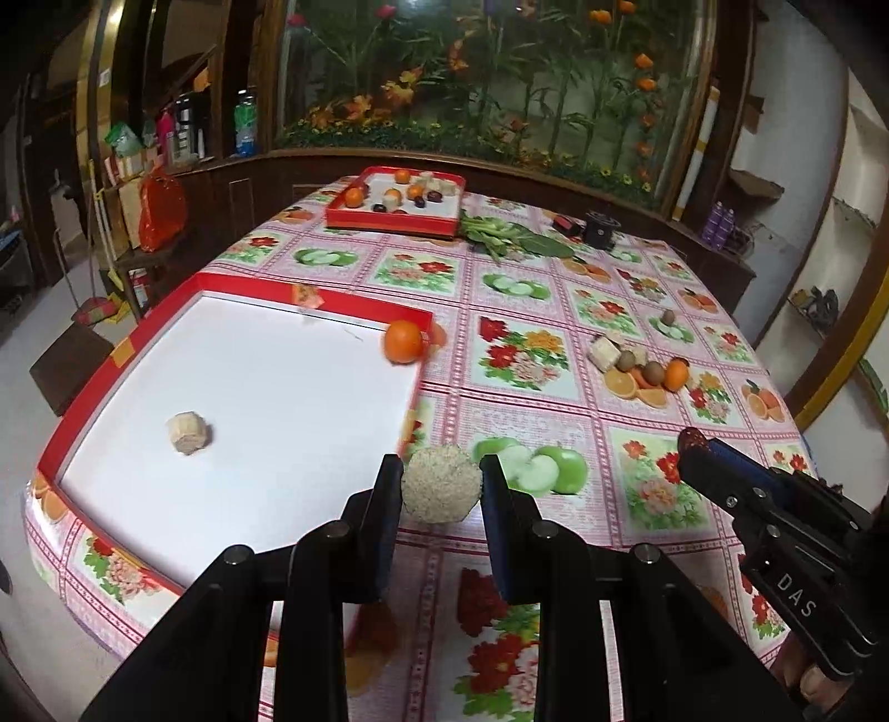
> Sorting items by how far they are from the camera, closest first, does the beige chunk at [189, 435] come after the round orange at [403, 339]?
no
> Someone says the round orange at [403, 339] is farther from the camera than the beige chunk. Are they right?
yes
> A robot computes the horizontal offset from the beige chunk to the round orange at [403, 339] in image pixels, with x increasing rightward. Is that offset negative or positive?
positive
> If a laser pointer held at the beige chunk put its dot on the round orange at [403, 339], in which direction across the image was it shining, left or right?
right
